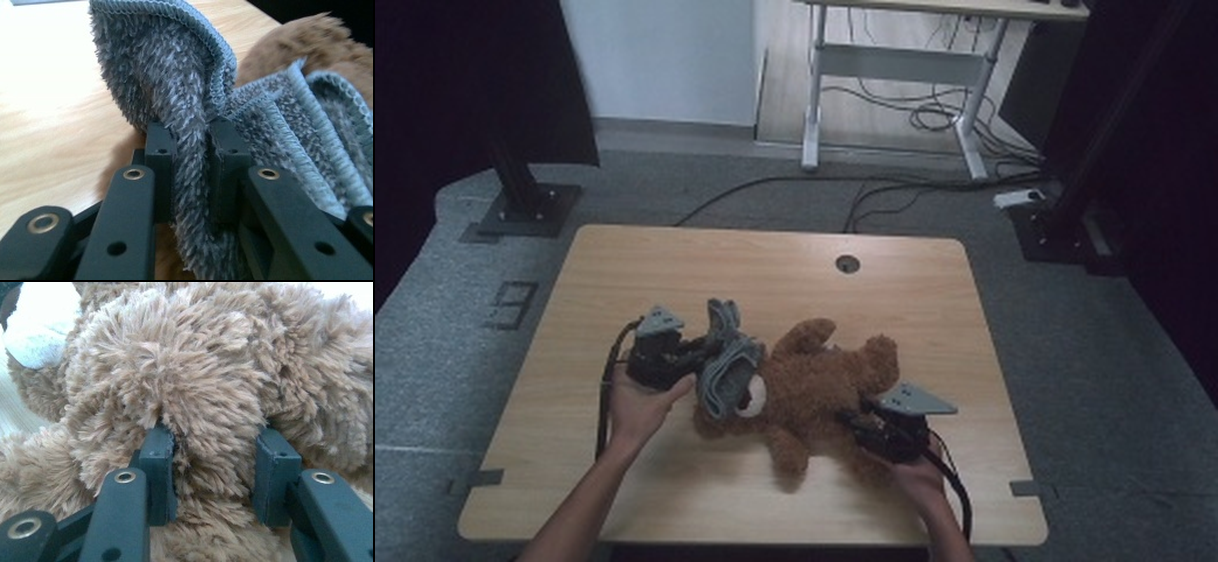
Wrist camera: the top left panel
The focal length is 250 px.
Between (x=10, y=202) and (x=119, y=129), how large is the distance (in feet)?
0.370

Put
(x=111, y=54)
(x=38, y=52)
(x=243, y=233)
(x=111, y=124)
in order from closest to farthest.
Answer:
(x=243, y=233) → (x=111, y=54) → (x=111, y=124) → (x=38, y=52)

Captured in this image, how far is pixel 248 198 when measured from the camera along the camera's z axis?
0.251 feet

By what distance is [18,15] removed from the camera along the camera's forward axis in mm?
331

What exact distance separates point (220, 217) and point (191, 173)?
0.060ft

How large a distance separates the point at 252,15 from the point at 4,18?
17.07 inches

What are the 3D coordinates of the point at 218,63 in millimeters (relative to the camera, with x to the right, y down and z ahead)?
(15, -36, 120)

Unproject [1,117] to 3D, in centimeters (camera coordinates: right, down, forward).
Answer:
(-17.5, -2.2, 22.8)

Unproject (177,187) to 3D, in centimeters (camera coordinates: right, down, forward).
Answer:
(-0.3, 1.7, 9.4)

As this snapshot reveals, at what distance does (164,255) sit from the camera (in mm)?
189

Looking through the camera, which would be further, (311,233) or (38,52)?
(38,52)

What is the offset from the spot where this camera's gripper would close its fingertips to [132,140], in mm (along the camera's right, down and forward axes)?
(-52, 5, 142)

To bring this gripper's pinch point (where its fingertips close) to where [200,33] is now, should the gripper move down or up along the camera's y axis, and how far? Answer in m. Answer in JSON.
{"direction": "up", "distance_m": 0.044}

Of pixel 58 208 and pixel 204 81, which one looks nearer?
pixel 58 208

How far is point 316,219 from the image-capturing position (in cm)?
6.0

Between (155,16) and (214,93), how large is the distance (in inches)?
1.74

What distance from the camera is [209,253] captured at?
0.089 m

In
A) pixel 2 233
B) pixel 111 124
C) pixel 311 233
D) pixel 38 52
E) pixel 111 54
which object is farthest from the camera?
pixel 38 52

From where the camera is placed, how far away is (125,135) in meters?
0.252

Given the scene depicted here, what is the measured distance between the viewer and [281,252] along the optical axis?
0.186ft

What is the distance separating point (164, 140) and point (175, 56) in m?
0.042

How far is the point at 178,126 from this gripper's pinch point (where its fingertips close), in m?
0.008

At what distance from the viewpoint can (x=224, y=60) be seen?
119 mm

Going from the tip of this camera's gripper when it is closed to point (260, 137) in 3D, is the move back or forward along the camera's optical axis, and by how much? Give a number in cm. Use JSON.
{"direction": "forward", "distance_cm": 2.6}

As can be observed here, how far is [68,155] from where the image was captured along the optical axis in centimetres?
22.1

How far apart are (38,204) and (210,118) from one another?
6.22 inches
